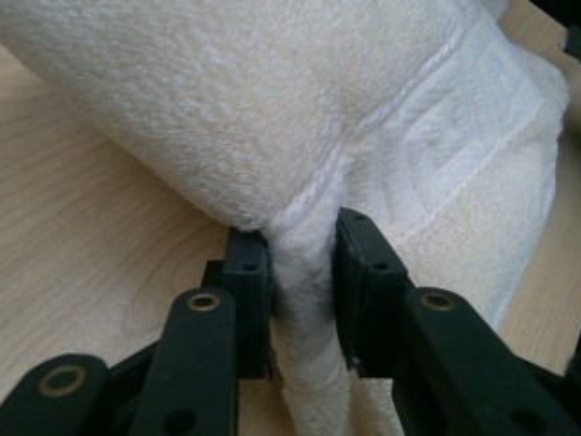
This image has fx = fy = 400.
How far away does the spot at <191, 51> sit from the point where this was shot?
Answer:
7.7 centimetres.
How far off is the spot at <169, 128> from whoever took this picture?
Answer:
8.0 centimetres.
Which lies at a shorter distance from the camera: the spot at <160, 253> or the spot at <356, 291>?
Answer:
The spot at <356, 291>.
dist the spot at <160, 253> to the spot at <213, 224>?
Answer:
2.2 centimetres.
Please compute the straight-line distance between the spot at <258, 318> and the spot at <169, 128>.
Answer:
4.3 centimetres.
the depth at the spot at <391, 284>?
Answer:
7.5 centimetres.
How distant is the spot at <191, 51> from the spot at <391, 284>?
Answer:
5.9 centimetres.
